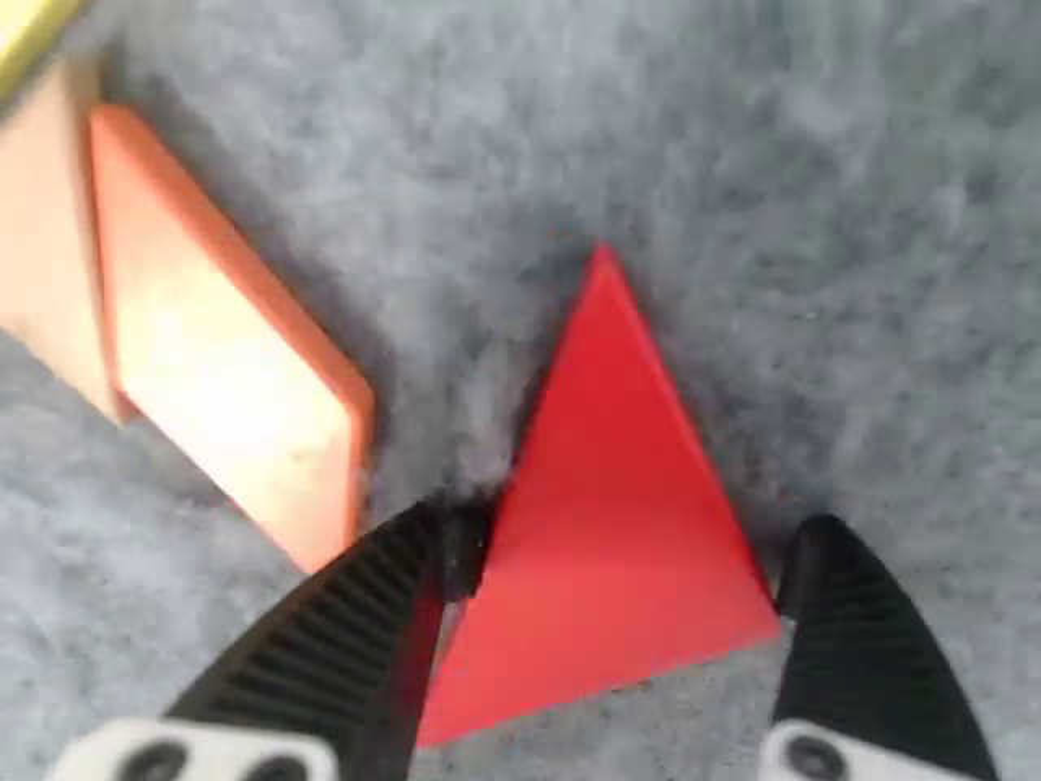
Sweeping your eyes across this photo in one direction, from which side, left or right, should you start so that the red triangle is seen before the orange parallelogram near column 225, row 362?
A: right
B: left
A
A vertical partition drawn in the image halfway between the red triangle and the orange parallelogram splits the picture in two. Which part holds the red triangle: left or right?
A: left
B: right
B
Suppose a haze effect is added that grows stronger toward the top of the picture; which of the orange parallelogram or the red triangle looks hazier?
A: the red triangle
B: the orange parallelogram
B
